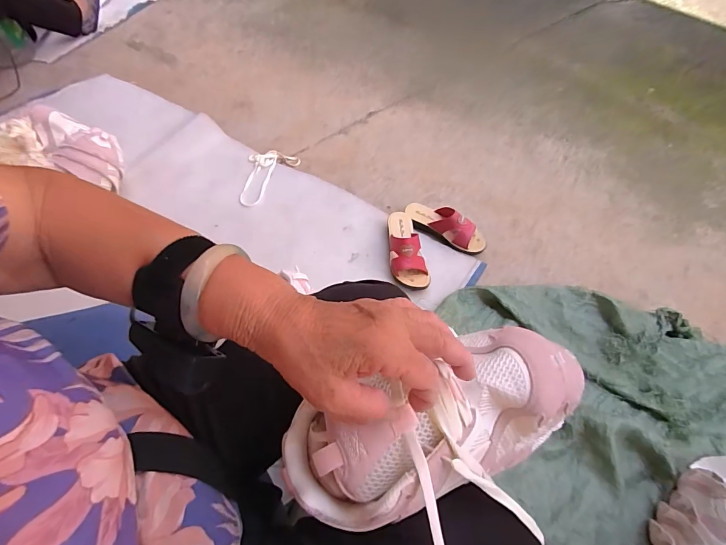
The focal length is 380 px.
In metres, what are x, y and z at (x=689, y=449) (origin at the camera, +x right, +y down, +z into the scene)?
(0.601, 0.326, 0.694)

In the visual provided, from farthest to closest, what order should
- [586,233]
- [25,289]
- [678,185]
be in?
[678,185] > [586,233] > [25,289]

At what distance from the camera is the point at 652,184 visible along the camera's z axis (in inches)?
45.96

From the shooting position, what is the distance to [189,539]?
25.3 cm

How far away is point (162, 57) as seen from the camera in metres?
1.523

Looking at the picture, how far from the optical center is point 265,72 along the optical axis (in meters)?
1.487

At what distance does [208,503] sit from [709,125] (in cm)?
188.4

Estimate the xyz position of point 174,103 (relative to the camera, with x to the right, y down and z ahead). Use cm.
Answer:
(-67.7, -60.6, 135.2)

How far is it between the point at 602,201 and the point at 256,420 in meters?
1.158

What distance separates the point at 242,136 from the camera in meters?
1.240

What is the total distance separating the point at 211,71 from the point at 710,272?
174.9cm

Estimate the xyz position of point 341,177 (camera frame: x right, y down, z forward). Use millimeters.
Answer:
(-66, -288, 1143)

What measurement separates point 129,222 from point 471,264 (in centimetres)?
82.4

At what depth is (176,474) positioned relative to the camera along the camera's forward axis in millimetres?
272

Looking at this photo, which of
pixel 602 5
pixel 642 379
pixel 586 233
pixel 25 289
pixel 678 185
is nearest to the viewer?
pixel 25 289

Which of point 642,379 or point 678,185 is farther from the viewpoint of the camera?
point 678,185

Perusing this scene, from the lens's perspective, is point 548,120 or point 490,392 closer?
point 490,392

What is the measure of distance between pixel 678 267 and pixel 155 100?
1713 mm

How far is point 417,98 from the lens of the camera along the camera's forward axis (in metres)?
1.343

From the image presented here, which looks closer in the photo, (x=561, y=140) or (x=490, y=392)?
(x=490, y=392)

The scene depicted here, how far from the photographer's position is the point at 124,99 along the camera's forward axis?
1348 mm

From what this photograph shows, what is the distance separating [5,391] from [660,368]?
101.9 centimetres

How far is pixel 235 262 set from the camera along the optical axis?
0.813 ft
